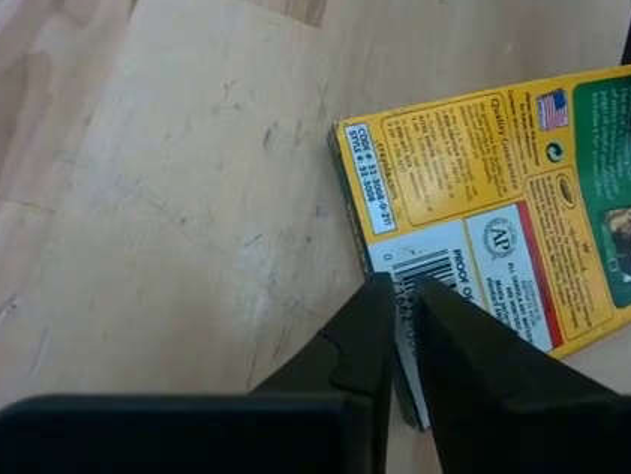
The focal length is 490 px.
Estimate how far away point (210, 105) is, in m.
0.113
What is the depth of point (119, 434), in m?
0.036
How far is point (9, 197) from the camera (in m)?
0.094
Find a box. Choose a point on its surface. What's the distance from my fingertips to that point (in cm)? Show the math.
Where the fingertips would meet: at (401, 292), depth ≈ 11.0 cm
Box: at (507, 186), depth ≈ 12.1 cm
Forward = object depth - fingertip depth = 12.1 - 11.0 = 1.1 cm
Right of the fingertips ≈ 2.7 cm
Down from the fingertips ≈ -2.4 cm
Distance = sqrt(forward^2 + right^2 + down^2) = sqrt(1.1^2 + 2.7^2 + (-2.4)^2) = 3.8 cm
